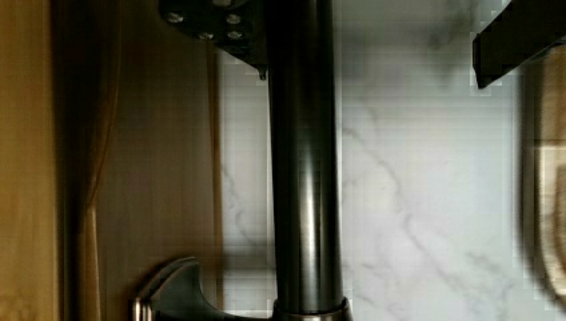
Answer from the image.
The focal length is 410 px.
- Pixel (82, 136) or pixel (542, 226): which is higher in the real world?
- It's pixel (82, 136).
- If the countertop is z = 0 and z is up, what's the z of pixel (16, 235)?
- Its height is 4.9 inches.
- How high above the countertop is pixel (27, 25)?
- Its height is 4.9 inches.
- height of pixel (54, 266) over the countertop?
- It's 4.9 inches up.
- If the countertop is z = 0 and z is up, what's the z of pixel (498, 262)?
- Its height is 0.0 inches.
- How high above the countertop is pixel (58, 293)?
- It's 4.9 inches up.
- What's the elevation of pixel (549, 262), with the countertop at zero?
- It's 0.6 inches up.
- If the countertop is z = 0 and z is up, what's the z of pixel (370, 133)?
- Its height is 0.0 inches.
